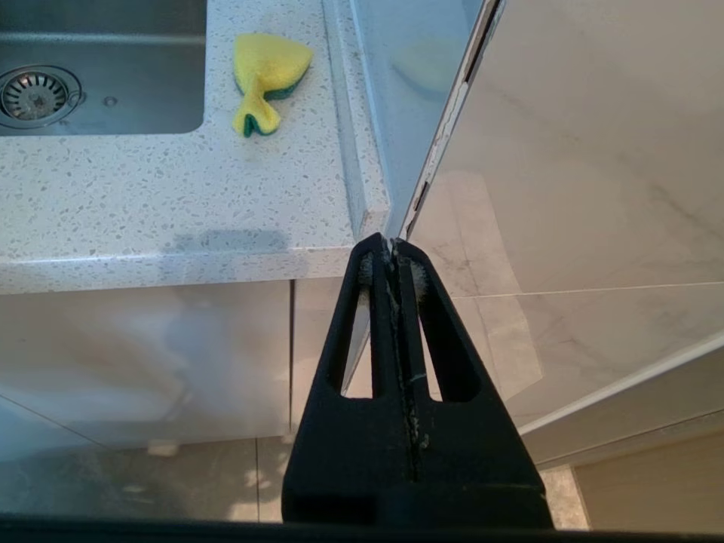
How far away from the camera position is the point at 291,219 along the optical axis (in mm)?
316

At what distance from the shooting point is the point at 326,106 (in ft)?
1.20

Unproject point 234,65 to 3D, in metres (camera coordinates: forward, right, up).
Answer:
(0.357, -0.094, 0.152)

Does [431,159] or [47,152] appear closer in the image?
[431,159]

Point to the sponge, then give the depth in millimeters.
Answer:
[265, 72], 348 millimeters

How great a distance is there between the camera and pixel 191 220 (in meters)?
0.31

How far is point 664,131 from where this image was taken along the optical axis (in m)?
0.22

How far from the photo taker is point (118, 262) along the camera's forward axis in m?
0.29

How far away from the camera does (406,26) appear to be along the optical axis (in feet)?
0.79

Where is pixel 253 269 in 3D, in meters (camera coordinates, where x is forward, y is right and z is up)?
(0.311, -0.069, 0.001)

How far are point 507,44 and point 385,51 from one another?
121 millimetres

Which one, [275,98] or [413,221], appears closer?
[413,221]

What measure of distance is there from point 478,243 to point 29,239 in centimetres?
26.8

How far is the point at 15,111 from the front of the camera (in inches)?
23.38

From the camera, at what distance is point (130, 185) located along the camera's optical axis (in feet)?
1.02

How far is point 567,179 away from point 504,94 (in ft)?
0.24

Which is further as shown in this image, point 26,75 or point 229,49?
point 26,75

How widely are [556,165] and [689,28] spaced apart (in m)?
0.07
